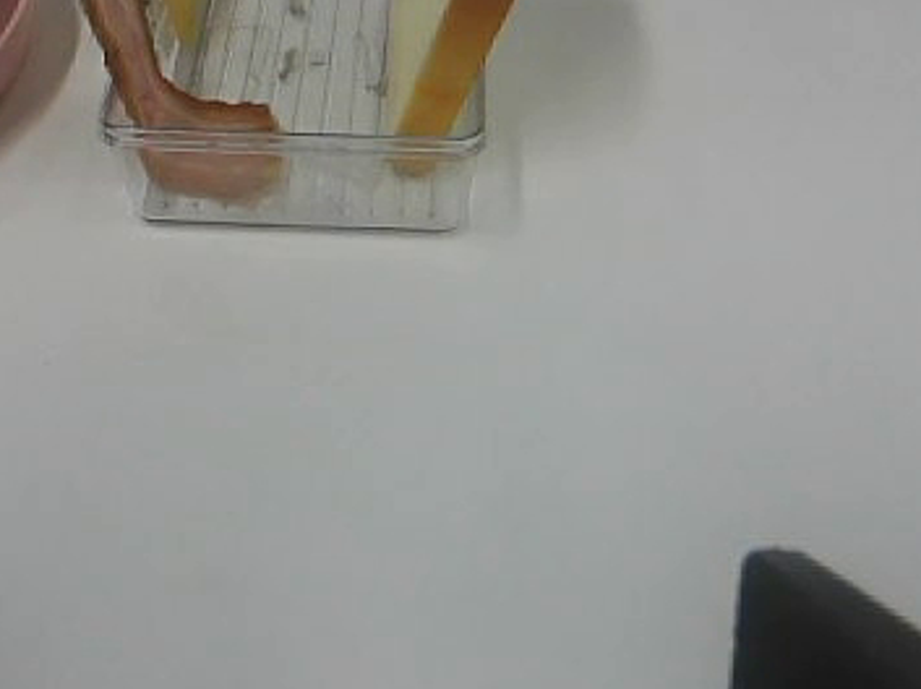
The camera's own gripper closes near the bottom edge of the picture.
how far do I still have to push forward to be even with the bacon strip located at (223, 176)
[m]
0.342 metres

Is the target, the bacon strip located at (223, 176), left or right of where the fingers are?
left

